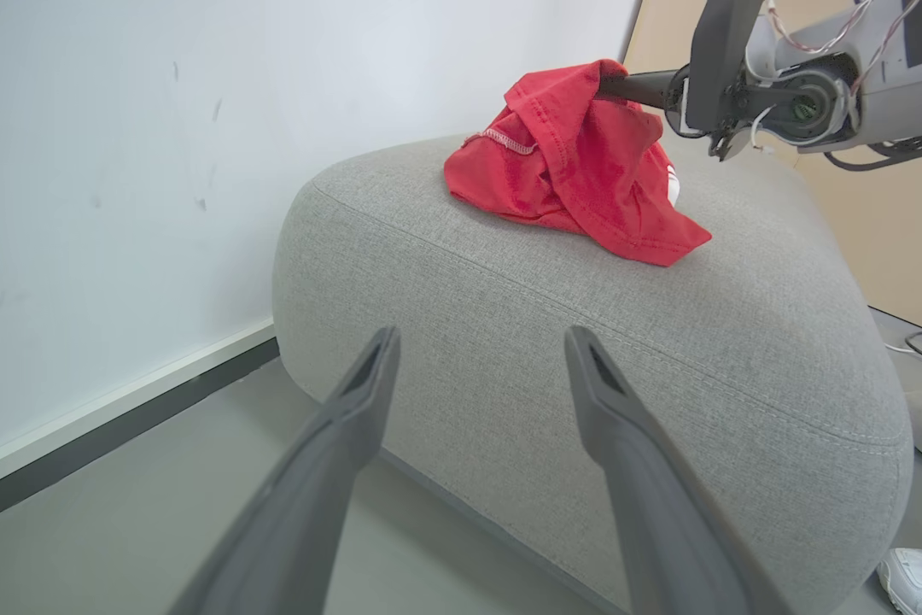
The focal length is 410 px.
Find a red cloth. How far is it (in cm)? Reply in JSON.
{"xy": [563, 169], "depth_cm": 30.8}
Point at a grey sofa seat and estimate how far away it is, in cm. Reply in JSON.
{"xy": [738, 331], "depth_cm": 27.3}
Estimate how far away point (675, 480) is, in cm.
7.1
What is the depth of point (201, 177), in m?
0.418
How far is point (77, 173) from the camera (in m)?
0.328
